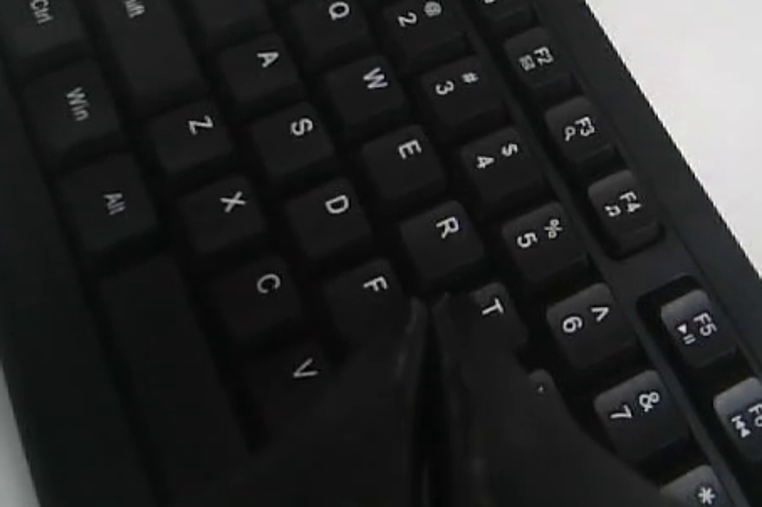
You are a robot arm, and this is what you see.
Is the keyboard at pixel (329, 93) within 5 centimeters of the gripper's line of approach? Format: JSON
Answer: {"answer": true}
